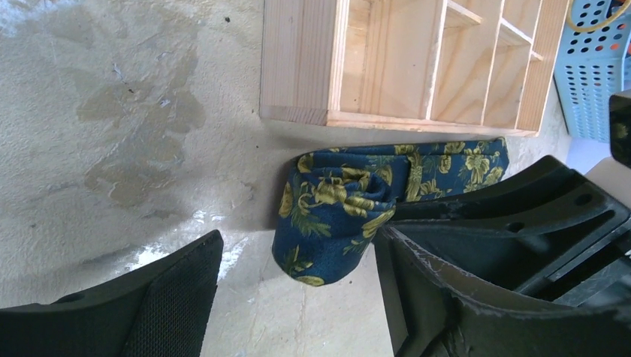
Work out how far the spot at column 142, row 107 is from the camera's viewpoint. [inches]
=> Close to 5.3 in.
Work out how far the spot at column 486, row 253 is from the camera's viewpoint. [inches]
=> Close to 7.1 in.
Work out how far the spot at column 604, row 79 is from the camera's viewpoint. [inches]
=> Close to 17.7 in.
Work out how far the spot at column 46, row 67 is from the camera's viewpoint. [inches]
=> Close to 4.5 in.
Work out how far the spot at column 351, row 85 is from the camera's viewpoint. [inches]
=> Close to 8.3 in.
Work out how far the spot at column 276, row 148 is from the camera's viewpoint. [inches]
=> Close to 7.3 in.
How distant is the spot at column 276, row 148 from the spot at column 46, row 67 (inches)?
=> Roughly 4.1 in.
